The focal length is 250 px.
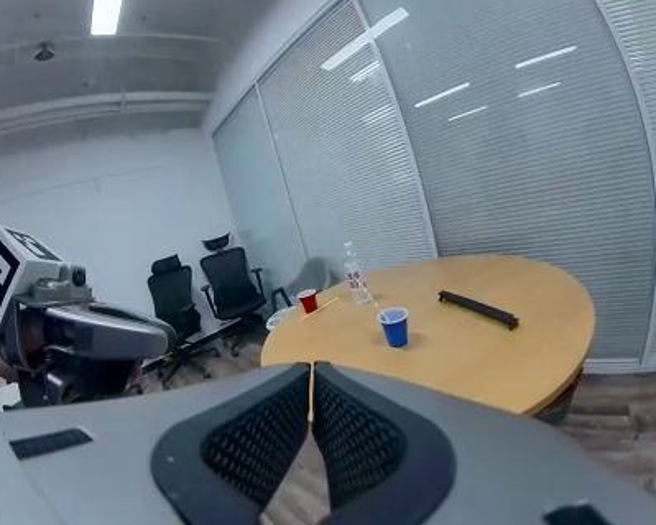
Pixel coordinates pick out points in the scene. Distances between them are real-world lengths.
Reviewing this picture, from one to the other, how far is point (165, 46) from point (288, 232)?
2562 mm

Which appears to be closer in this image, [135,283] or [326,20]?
[326,20]

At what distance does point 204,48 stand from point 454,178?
309.6 cm

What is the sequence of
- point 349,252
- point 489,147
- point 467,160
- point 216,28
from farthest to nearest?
point 216,28, point 467,160, point 489,147, point 349,252

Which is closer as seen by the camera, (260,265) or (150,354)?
(150,354)

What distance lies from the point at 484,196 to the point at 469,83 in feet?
1.759

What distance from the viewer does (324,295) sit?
1116 mm

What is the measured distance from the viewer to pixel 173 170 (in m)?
2.415

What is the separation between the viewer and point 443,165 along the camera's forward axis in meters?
1.131

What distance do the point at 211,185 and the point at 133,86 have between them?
1.485m

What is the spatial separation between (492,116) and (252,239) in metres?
2.387

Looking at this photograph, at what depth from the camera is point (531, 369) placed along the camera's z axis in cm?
36.1

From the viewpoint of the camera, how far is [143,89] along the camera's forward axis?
1.989 m

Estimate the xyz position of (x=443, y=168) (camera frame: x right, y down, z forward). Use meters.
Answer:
(0.582, -0.464, 1.137)

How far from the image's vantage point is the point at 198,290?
260.3 cm

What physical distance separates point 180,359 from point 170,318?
51.8cm

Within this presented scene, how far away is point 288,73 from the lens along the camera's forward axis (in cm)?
154.7

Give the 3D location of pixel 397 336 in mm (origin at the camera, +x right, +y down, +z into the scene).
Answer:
(164, 177, 573)

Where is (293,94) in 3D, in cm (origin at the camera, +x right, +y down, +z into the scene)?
(-24.8, -123.8, 159.2)

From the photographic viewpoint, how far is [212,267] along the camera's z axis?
2.609m

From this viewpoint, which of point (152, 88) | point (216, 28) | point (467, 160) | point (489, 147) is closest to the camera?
point (489, 147)

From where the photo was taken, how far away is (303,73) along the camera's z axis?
146.6cm
